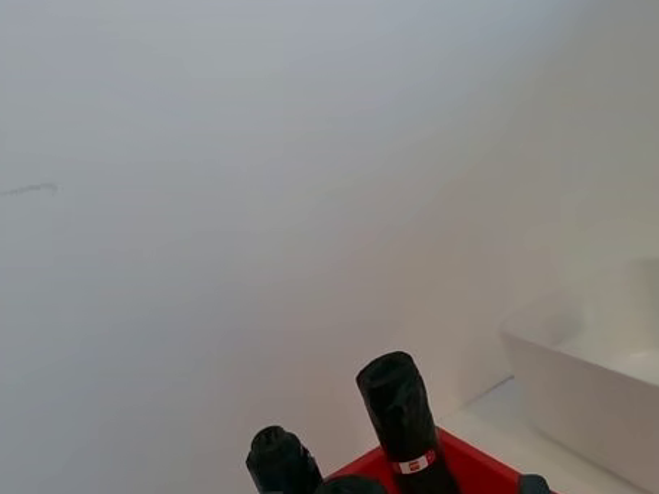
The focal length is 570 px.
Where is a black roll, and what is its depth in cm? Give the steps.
Pixel: (390, 382)
Edges: (389, 460), (438, 441)
Span in the image = √((438 - 389)² + (460 - 441)²) = 53 px
Physical span ≈ 3.8 cm
Distance = focal length × physical span / span in the image = 570 × 3.8 / 53 = 40.9 cm
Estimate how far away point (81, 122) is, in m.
0.412
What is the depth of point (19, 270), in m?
0.409
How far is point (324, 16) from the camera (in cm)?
48.5
